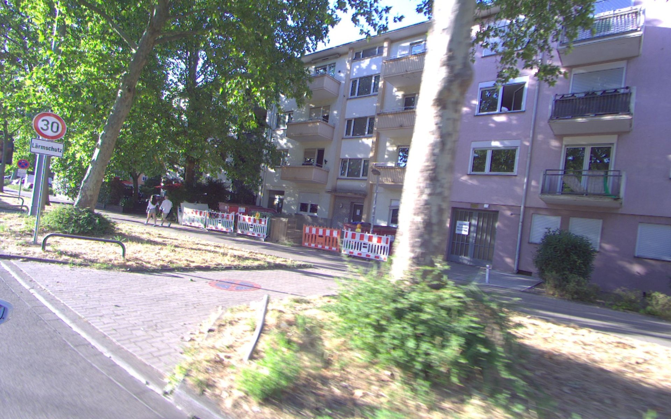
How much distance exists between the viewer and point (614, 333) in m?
6.77

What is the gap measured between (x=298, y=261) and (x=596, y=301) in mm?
8777

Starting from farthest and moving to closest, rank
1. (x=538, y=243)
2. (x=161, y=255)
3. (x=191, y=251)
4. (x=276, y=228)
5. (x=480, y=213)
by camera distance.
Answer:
(x=276, y=228)
(x=480, y=213)
(x=538, y=243)
(x=191, y=251)
(x=161, y=255)

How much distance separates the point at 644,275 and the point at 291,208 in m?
18.6

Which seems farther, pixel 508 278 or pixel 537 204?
pixel 537 204

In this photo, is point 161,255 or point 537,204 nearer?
point 161,255

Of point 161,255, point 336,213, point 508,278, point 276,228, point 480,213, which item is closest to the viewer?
point 161,255

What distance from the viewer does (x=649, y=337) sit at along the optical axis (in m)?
6.75

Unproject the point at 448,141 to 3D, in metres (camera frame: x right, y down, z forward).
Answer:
(1.17, -0.78, 3.60)

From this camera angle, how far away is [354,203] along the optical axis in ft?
68.0

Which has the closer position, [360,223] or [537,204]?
[537,204]

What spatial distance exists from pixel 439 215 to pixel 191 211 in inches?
754

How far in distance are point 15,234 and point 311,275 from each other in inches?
296

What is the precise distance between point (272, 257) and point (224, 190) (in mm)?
14940

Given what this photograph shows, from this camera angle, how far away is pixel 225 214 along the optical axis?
18.7 metres

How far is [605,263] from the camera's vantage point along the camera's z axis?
512 inches

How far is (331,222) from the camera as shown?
21458 millimetres

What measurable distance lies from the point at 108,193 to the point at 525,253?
28.8m

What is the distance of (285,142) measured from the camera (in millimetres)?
25167

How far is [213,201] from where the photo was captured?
23352 millimetres

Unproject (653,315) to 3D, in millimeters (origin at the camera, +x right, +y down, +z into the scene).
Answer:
(8425, 2462, 9176)

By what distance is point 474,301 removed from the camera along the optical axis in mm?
8250

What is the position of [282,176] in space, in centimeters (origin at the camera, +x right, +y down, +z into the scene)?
(-362, -270, 2294)
